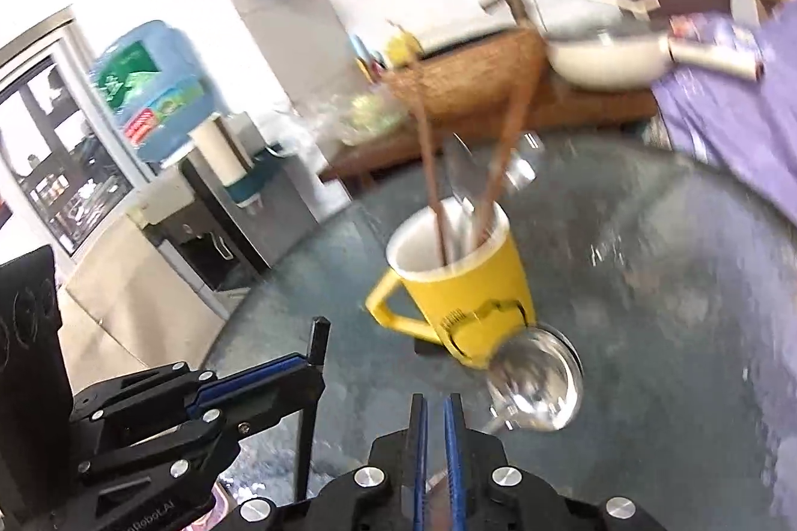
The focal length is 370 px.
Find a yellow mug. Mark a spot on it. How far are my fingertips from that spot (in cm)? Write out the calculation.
Where the fingertips would meet: at (435, 411), depth ≈ 12.9 cm
Yellow mug: at (475, 302), depth ≈ 23.9 cm
Forward = object depth − fingertip depth = 23.9 − 12.9 = 11.0 cm
Right of the fingertips ≈ 2.7 cm
Down from the fingertips ≈ -4.1 cm
Straight-line distance = √(forward² + right² + down²) = √(11.0² + 2.7² + (-4.1)²) = 12.0 cm
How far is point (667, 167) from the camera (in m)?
0.366
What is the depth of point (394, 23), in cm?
88.7
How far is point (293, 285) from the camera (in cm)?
51.2
